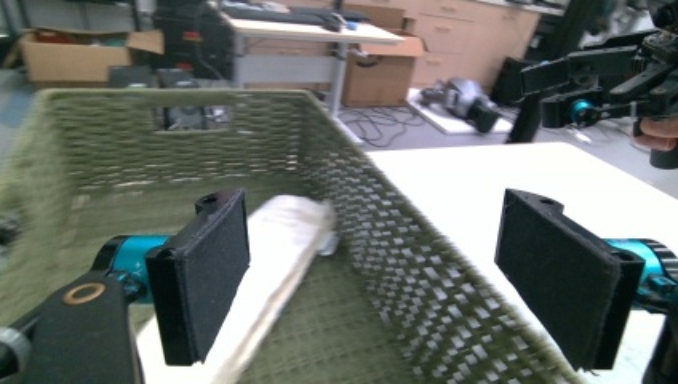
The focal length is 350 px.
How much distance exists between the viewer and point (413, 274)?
25.5cm

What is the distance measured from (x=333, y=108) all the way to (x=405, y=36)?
3.241ft

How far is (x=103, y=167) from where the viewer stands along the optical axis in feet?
1.232

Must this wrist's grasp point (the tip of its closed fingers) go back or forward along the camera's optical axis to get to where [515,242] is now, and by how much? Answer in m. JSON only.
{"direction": "back", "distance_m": 0.021}

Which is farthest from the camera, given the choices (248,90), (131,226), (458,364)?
(248,90)

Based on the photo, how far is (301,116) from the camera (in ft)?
1.413

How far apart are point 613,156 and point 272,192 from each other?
302.0cm

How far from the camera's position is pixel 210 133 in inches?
15.80

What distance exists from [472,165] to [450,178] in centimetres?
7.7

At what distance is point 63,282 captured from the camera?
0.936ft

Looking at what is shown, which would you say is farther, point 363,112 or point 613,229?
point 363,112

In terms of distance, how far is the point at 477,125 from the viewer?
8.184 feet

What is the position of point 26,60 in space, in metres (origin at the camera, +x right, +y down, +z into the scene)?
(-1.761, -0.743, 1.942)

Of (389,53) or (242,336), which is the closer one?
(242,336)

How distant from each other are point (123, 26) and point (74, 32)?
1.361 feet

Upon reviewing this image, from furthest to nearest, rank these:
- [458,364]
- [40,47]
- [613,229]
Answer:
[40,47], [613,229], [458,364]

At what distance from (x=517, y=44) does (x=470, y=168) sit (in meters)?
3.219

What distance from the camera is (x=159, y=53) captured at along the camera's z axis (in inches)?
88.30

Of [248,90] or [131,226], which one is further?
[248,90]

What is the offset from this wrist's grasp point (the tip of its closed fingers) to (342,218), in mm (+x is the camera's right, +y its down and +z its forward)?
(-6, 20, 247)

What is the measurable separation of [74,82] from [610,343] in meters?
2.700

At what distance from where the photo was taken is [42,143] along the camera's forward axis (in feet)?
0.923

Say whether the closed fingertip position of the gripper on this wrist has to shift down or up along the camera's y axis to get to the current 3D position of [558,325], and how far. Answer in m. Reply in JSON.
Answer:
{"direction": "down", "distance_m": 0.021}

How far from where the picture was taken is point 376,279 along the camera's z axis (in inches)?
12.02

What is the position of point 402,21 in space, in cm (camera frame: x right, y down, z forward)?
(48.8, -132.5, 268.9)

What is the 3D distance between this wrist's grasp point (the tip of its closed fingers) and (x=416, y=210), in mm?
140

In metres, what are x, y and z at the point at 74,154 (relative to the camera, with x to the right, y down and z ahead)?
(-0.274, -0.039, 0.356)
